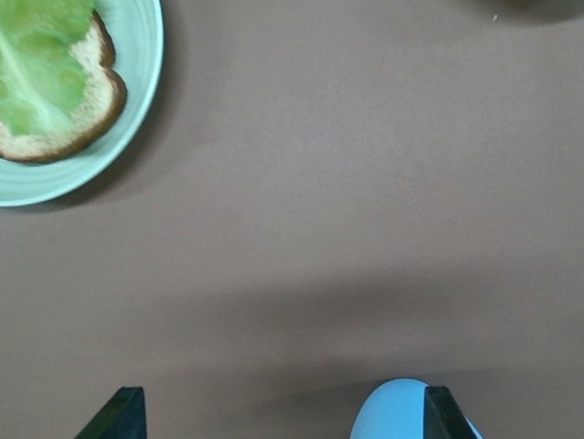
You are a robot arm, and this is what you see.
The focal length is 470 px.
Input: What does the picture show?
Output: It shows a gripper's view of a grey-brown surface with a partly visible plate of bread and lettuce and a blue rounded object at the bottom.
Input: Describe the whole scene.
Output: A plain grey-brown surface fills most of the view, with a light green plate holding bread and lettuce in the top left corner. Two dark gripper fingertips show at the bottom edge, and a bright blue rounded object is next to the right one. Soft shadows fall across the surface.
Input: What depth does the camera see the spot at (124, 381) at in inches? Return JSON.
Output: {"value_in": 12.3}
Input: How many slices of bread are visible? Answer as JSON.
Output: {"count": 1}
Input: What distance is the spot at (402, 15) from the camera at in inches? Return JSON.
Output: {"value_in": 11.2}
Input: What's the distance to the spot at (356, 262) from the camera position in inches? Return JSON.
Output: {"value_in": 11.5}
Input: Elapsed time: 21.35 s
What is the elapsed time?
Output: 21.35 s
Input: Is the green plate at (143, 31) nearer than 6.2 inches to the camera or not? Return JSON.
Output: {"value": false}
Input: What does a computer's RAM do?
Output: Holds data in active use
